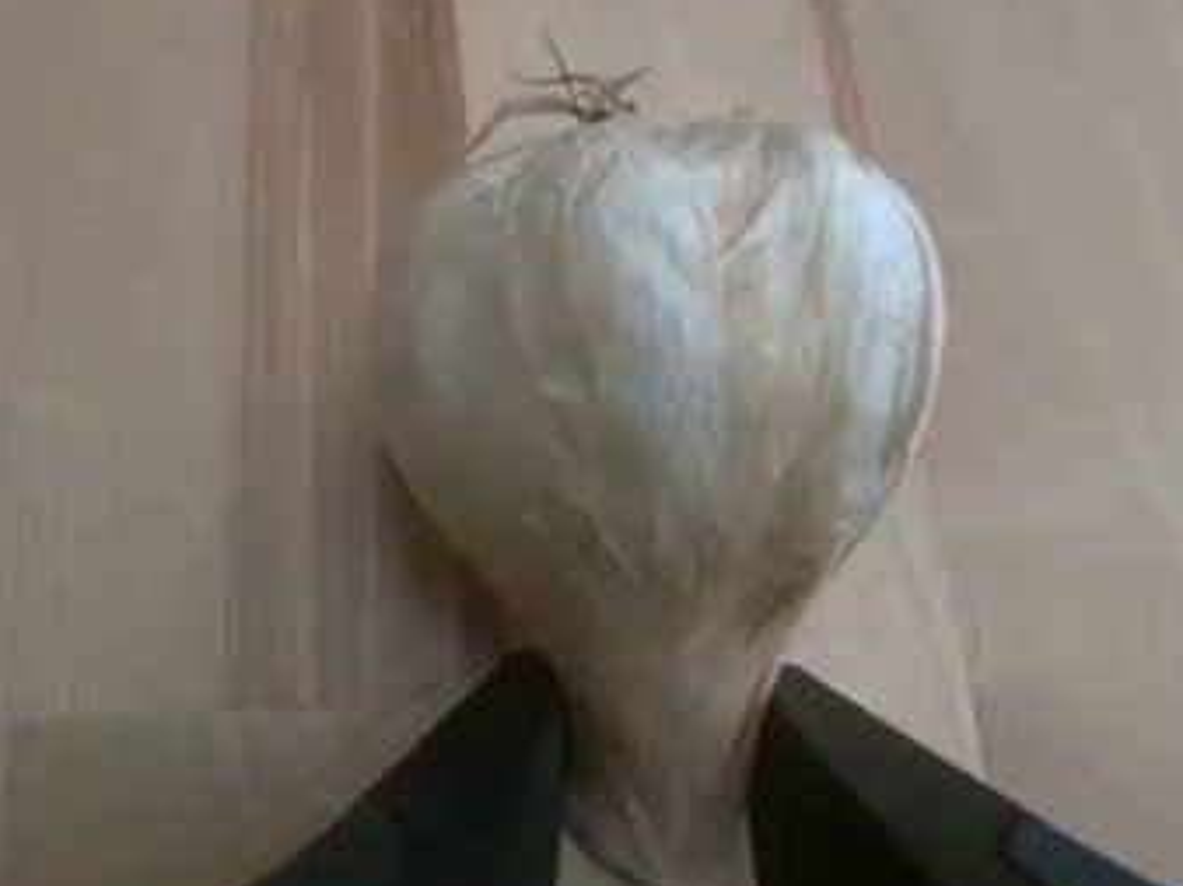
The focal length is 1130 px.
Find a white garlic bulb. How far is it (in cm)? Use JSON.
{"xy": [663, 313], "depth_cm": 8.9}
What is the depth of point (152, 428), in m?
0.108
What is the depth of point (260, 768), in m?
0.102
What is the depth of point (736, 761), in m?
0.099
